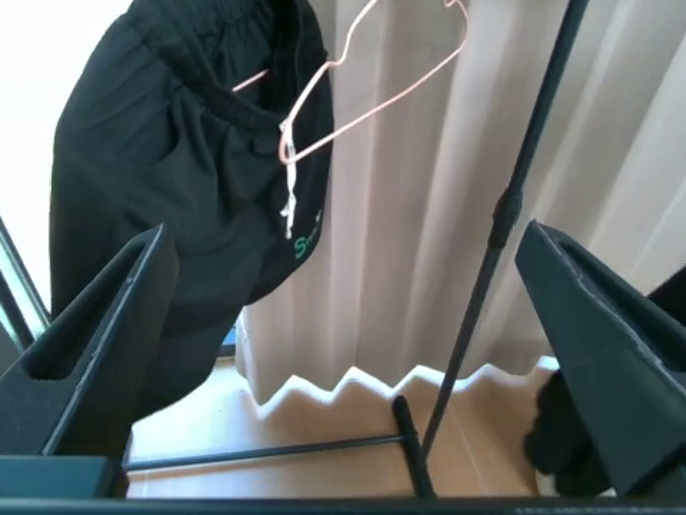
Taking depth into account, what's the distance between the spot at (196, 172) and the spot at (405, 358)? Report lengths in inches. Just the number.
36.9
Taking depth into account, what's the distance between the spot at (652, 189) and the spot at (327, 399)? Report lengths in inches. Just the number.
37.8
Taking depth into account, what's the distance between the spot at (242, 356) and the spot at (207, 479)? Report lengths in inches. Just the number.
12.2
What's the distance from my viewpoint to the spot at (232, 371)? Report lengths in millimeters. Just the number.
1377
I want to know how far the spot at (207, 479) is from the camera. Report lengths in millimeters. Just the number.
1134
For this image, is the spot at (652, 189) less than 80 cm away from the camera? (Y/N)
N
